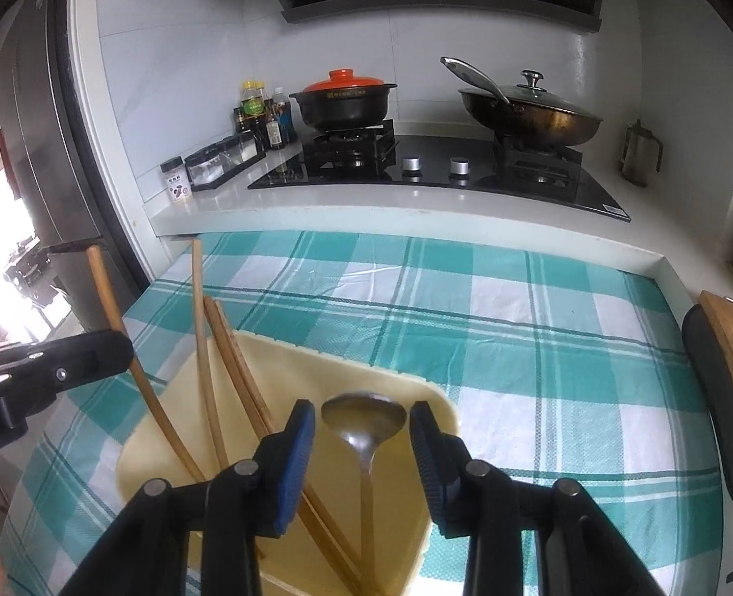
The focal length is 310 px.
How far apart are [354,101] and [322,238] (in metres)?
0.340

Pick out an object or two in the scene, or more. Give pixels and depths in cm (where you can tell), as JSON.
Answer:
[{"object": "metal spoon", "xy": [364, 415], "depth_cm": 12.6}, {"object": "cream holder", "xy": [406, 559]}]

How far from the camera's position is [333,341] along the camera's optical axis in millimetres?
339

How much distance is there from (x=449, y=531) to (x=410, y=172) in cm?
57.5

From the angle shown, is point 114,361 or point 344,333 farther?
point 344,333

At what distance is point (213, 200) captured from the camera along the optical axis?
59.8 cm

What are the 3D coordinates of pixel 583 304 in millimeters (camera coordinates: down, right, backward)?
(2, 285, -340)

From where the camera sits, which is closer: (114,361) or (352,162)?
(114,361)

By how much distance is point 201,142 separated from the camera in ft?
2.347

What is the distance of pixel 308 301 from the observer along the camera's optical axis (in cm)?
39.3

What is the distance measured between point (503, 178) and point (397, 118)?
1.637 feet

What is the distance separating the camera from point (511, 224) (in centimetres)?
41.0

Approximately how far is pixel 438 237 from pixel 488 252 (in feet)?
0.260

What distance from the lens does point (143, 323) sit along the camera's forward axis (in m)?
0.402

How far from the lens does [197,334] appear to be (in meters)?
0.170

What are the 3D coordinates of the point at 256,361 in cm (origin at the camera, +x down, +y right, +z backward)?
(3.9, -6.8, -18.3)

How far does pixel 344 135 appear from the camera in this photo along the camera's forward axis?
67.0cm

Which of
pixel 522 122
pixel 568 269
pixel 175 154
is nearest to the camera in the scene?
pixel 568 269
